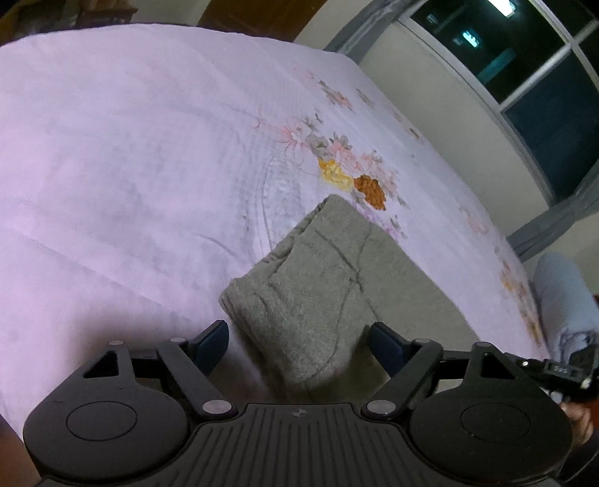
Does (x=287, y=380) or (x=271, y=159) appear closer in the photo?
(x=287, y=380)

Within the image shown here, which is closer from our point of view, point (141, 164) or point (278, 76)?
point (141, 164)

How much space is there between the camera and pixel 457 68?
1200mm

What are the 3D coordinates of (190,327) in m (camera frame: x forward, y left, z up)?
(0.131, 0.055, -0.034)

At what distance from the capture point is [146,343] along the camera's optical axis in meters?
0.113

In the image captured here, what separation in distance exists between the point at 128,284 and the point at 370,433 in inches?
4.94

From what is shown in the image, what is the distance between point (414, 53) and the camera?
1231 mm

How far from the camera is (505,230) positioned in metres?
1.581

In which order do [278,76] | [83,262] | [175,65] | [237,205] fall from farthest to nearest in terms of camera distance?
[278,76], [175,65], [237,205], [83,262]

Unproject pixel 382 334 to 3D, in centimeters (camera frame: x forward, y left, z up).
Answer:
(13.4, -4.1, -3.7)

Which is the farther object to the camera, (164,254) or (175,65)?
(175,65)

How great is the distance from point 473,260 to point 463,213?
22.5 centimetres

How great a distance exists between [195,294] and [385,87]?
1.741 meters

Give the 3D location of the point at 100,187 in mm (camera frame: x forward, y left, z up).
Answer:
(133, 120, 43)

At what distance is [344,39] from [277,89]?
1.312 meters

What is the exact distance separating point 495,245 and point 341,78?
736 mm

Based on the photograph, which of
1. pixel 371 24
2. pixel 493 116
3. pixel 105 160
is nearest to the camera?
pixel 105 160

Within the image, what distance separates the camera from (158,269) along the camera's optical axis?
136 mm

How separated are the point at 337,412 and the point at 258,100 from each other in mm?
354

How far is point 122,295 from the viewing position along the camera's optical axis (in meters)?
0.117

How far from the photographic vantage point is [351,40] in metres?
1.186

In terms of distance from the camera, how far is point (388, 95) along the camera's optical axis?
1.422 meters

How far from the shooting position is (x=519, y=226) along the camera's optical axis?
1.522m
